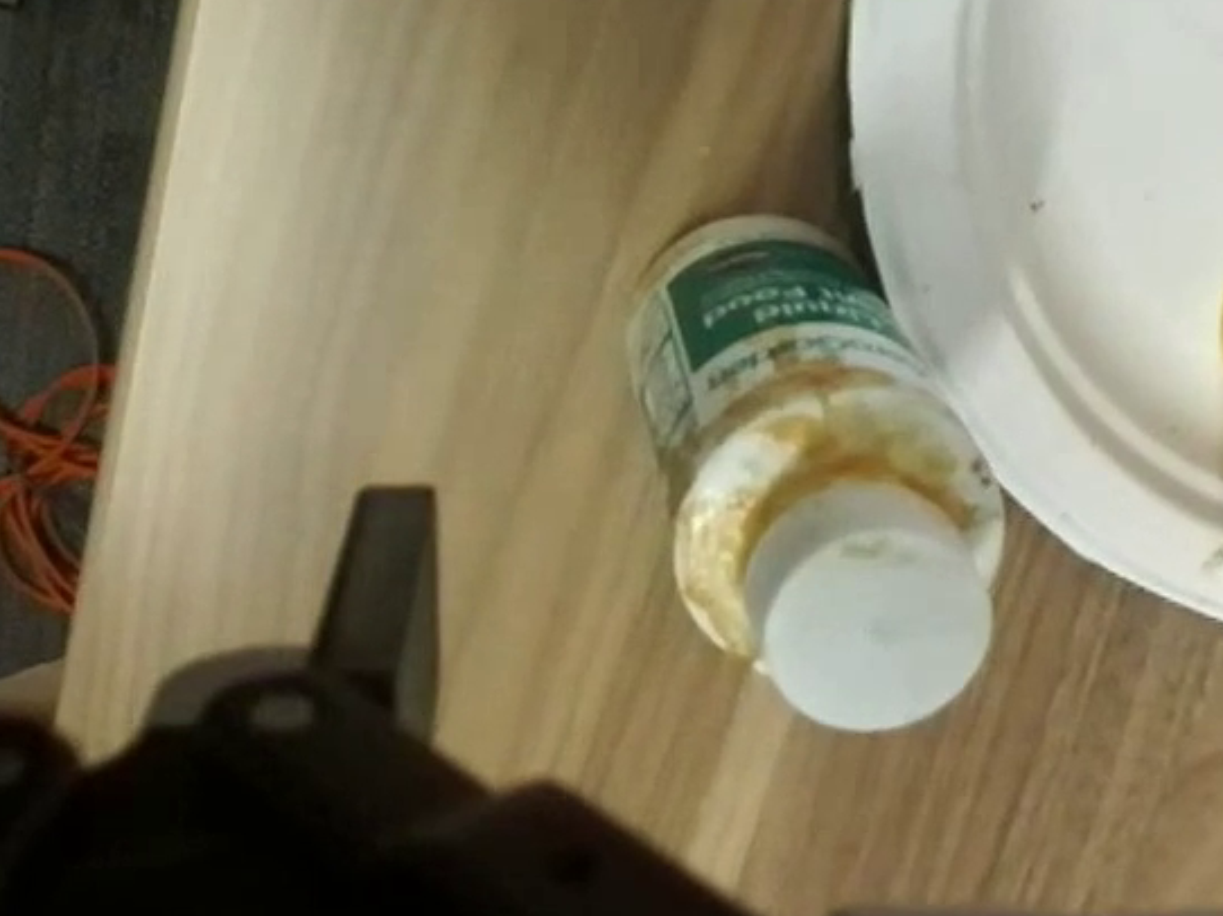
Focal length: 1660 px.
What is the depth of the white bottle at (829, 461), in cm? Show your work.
Actual size ≈ 3.8 cm
Endpoints: (672, 561), (936, 395)
Size in pixels = sqrt((936 - 672)^2 + (561 - 395)^2) = 312 px
Depth = focal length * actual size / size in pixels = 1660 * 3.8 / 312 = 20.2 cm
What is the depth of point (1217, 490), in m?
0.277
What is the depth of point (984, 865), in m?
0.319
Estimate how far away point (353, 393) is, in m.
0.276
